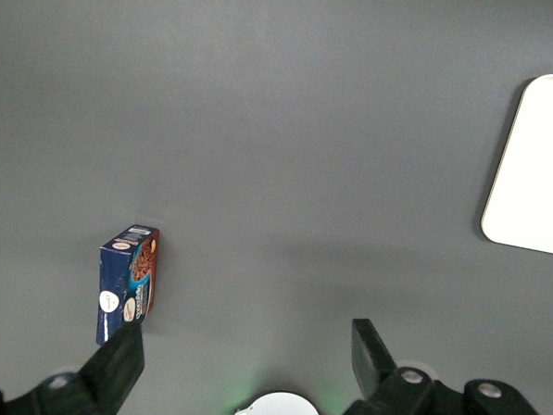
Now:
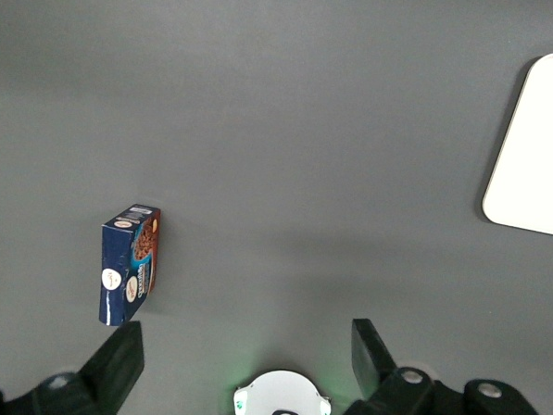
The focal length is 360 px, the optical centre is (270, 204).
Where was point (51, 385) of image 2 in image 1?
on the gripper
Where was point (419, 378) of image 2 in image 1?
on the gripper
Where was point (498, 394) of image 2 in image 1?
on the gripper
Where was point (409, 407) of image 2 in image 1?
on the gripper
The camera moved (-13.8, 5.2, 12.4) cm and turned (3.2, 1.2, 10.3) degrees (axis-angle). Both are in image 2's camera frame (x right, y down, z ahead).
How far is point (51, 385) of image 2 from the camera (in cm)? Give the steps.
In image 1: it moves with the camera, so can't triangulate
Depth by eye ~ 10.4 cm
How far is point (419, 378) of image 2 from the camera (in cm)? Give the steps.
In image 1: it moves with the camera, so can't triangulate
Depth by eye ~ 10.3 cm
